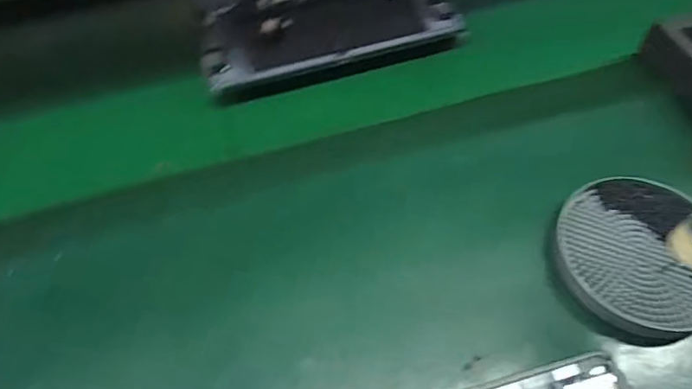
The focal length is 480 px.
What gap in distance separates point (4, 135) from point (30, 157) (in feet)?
0.113

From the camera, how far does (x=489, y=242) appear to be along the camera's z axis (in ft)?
1.217

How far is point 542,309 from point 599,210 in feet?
0.284

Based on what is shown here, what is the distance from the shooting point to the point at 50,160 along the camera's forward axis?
1.820 feet

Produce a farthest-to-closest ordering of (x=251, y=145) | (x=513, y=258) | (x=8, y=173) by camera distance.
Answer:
1. (x=8, y=173)
2. (x=251, y=145)
3. (x=513, y=258)

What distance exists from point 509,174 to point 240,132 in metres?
0.237

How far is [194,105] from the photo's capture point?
1.523ft

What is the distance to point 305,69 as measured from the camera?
0.452m

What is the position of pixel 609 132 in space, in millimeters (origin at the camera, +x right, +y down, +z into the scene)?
(211, -50, 386)

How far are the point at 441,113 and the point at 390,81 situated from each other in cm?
7.8

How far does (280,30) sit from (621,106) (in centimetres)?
31.9

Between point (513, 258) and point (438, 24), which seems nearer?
point (513, 258)

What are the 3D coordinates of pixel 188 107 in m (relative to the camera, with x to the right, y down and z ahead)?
(-0.155, -0.086, 0.471)

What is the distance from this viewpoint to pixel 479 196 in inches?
15.08

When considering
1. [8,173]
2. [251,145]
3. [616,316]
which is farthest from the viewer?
[8,173]

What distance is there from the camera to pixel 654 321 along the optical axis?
0.317 meters

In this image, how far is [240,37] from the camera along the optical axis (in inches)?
18.71

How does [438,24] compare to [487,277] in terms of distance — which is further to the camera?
[438,24]

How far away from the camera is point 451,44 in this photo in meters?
0.474

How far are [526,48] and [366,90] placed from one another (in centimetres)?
16.2

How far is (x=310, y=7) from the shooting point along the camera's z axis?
1.643 feet

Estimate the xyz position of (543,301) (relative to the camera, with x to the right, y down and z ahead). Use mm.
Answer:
(142, 76, 349)

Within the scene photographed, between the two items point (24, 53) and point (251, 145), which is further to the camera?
point (24, 53)
